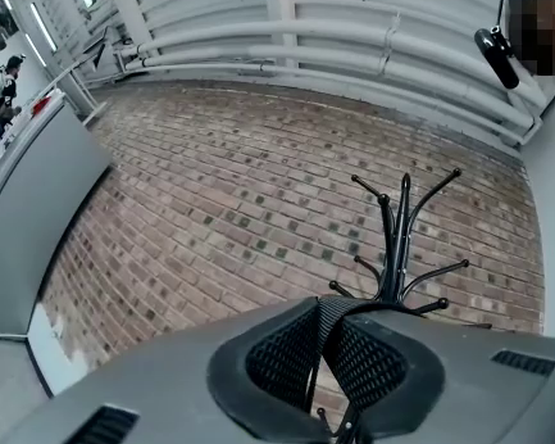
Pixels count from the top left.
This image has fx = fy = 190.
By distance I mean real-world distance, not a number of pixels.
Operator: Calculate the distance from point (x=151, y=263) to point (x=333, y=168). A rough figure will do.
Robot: 95 centimeters
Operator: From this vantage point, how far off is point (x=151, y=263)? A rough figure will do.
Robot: 83 centimeters
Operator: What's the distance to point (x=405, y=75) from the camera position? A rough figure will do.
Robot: 73 centimeters
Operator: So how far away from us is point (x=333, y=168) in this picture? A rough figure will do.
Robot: 86 centimeters
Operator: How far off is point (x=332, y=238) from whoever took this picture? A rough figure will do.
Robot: 73 centimeters
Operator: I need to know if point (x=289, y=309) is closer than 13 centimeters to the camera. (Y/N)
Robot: Y
